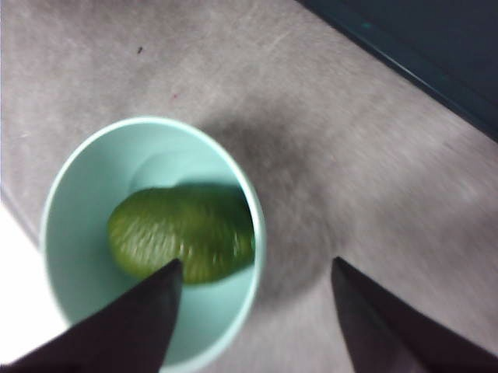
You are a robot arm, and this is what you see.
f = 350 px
Prompt: image from the wrist: is it up or down to get on the teal bowl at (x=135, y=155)
Response: Up.

Prompt: Measure the sideways offset of the teal bowl from the jaws.
Response: 68 mm left.

Prompt: Where's the green avocado relative to the claw, left or right?
Response: Left.

Prompt: Would a 200 mm advance of the TCP along its approach vector fall short of the teal bowl?
Response: No.

